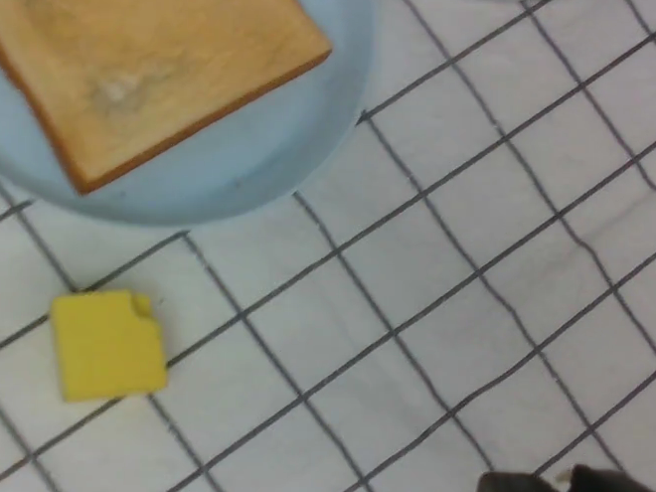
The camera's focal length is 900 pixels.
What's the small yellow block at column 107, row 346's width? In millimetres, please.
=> 36 mm
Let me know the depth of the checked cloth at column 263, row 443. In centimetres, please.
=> 33.5 cm
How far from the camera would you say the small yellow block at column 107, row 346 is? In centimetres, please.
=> 29.5 cm
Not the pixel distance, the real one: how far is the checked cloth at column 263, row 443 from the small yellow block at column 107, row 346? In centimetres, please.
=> 7.7 cm
